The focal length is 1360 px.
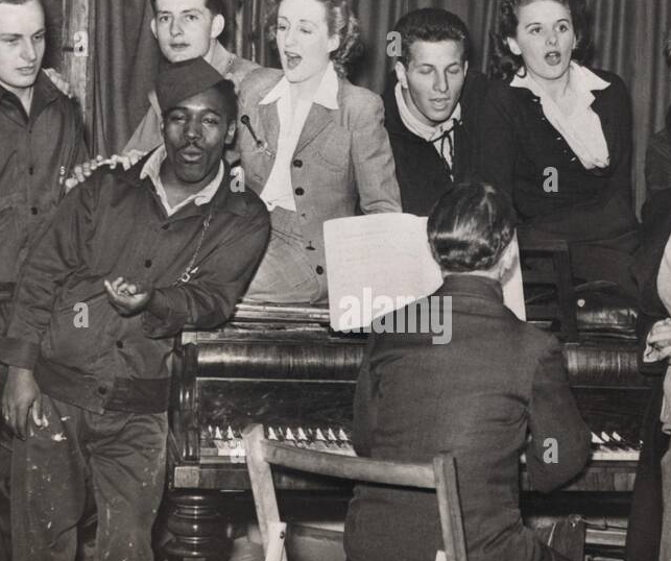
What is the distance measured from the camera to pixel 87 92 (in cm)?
510

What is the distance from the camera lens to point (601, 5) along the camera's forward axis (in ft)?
23.5

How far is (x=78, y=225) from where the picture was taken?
13.6ft

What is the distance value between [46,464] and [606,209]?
7.39 feet

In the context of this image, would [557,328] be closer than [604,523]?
Yes

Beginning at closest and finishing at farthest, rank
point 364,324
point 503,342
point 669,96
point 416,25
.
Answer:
point 503,342, point 364,324, point 416,25, point 669,96

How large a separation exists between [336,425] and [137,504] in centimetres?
64

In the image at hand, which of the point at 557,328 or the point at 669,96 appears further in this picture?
the point at 669,96

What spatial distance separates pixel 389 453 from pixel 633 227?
2004mm

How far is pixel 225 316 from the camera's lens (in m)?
4.09

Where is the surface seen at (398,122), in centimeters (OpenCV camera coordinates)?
(22, -56, 489)

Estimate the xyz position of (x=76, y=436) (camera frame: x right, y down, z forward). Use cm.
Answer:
(-78, 47, 413)

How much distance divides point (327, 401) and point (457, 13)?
148 inches

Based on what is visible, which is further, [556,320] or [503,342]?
[556,320]

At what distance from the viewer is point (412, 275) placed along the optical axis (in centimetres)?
400

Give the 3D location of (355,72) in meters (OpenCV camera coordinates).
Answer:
(0.11, -1.07, 7.14)

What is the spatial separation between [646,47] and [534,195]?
244 centimetres

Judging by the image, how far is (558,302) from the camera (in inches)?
160

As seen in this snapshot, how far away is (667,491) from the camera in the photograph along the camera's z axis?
3.81 metres

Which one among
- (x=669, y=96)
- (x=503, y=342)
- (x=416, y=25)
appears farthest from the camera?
(x=669, y=96)

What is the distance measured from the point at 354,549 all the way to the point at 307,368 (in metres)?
0.75

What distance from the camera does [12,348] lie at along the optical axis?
4.14 m

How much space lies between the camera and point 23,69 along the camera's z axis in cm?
452
